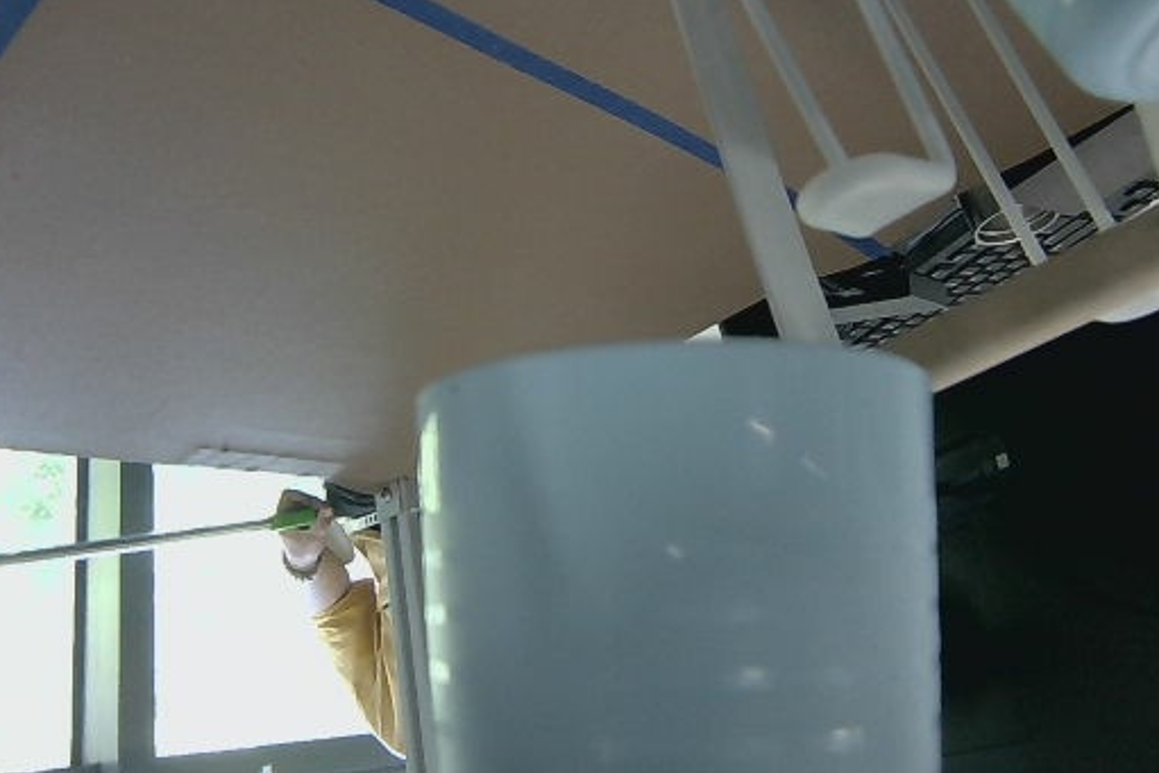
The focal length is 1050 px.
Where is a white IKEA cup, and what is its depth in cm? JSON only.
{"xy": [681, 533], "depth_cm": 10.5}
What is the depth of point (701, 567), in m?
0.10
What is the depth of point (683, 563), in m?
0.10
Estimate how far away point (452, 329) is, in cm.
54.9
